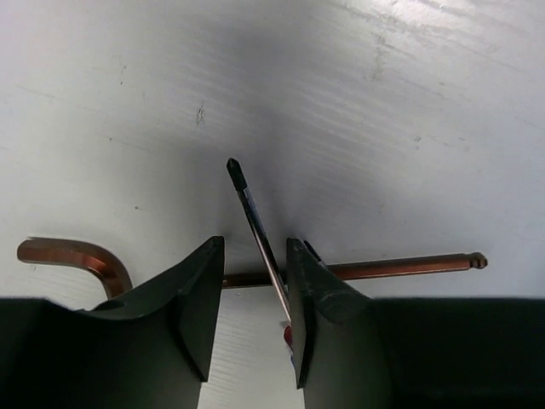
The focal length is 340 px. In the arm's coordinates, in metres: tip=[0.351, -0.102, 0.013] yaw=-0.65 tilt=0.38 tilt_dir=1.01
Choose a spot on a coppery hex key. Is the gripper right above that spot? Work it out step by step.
Coppery hex key: pixel (383, 267)
Spot straight below the gripper: (254, 245)
Error right in the picture ≈ 0.059 m
Error up in the picture ≈ -0.009 m
Picture right, in the arm's axes = (cos(yaw), sin(yaw)) = (cos(-0.65), sin(-0.65)) = (0.796, -0.605)
Picture up, in the arm's axes = (-sin(yaw), cos(yaw)) = (0.605, 0.796)
Move = error right × picture right + error up × picture up = 0.059 × (0.796, -0.605) + (-0.009) × (0.605, 0.796) = (0.042, -0.043) m
Target = tip + move = (0.351, -0.102) + (0.042, -0.043) = (0.393, -0.145) m
Distance to move = √(0.042² + (-0.043)²) = 0.060 m
Lined up (within 0.02 m)? 0.060 ≥ 0.02, so no
